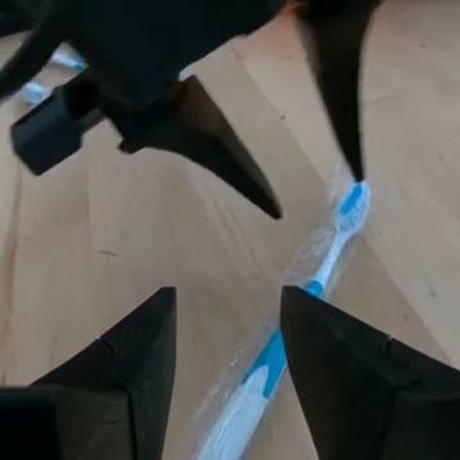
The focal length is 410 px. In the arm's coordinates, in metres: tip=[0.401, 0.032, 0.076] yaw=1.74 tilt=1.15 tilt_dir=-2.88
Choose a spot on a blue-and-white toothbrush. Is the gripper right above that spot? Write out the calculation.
Blue-and-white toothbrush: pixel (231, 432)
Going straight down, the gripper lands at: (251, 406)
Gap right in the image: about -0.009 m
Gap up in the image: about -0.009 m
Image right, in the arm's axes = (cos(yaw), sin(yaw)) = (cos(1.74), sin(1.74)) = (-0.168, 0.986)
Image up, in the arm's axes = (-sin(yaw), cos(yaw)) = (-0.986, -0.168)
Move = gap right * image right + gap up * image up = -0.009 * (-0.168, 0.986) + (-0.009) * (-0.986, -0.168) = (0.010, -0.007) m
New position = tip + move = (0.401, 0.032) + (0.010, -0.007) = (0.411, 0.025) m
Length of the move = sqrt(0.010^2 + (-0.007)^2) = 0.012 m
Lined up (within 0.02 m)? 0.012 < 0.02, so yes
